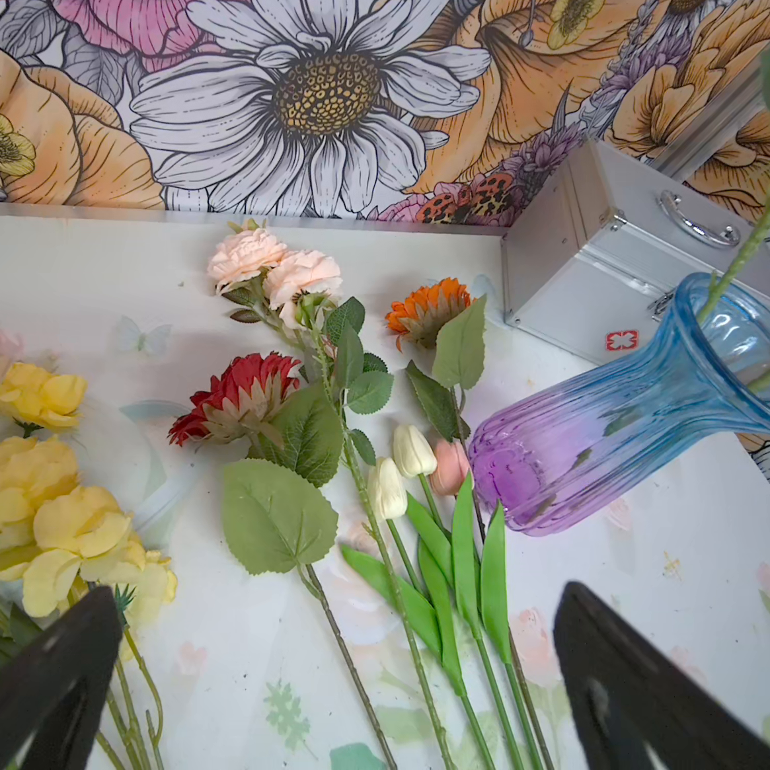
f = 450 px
(1) In a horizontally flipped copy of this photo, which side would the vase be on compared with the orange flower located at x=433, y=305, left or right?
Solution: left
(2) Suppose the picture is mirrored top-to-bottom. Is the vase then to the right or left of the red flower located at x=248, y=394?
Solution: right
(3) If a banner gradually covered the image from the bottom up, which of the vase or the orange flower located at x=433, y=305 would be hidden first?
Solution: the vase
(4) If this photo were turned upside down, which would then appear higher in it: the orange flower located at x=433, y=305 or the vase?
Solution: the vase
